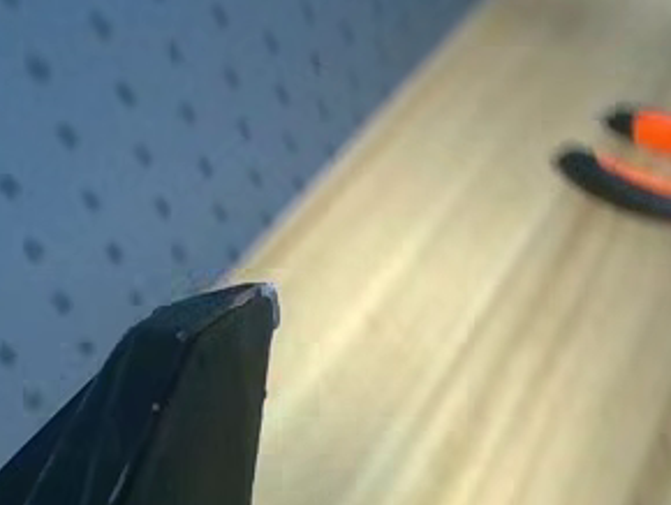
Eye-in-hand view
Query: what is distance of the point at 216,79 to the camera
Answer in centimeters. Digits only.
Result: 32.4
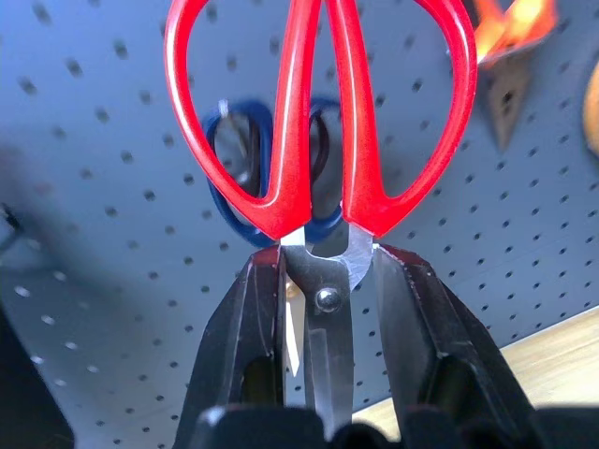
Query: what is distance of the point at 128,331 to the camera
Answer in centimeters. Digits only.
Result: 25.0
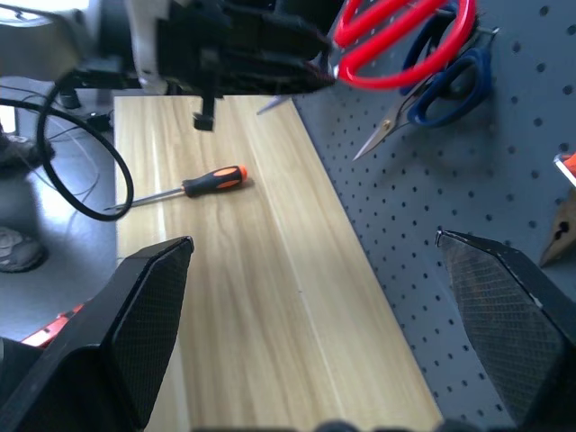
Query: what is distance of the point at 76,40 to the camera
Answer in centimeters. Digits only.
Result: 19.0
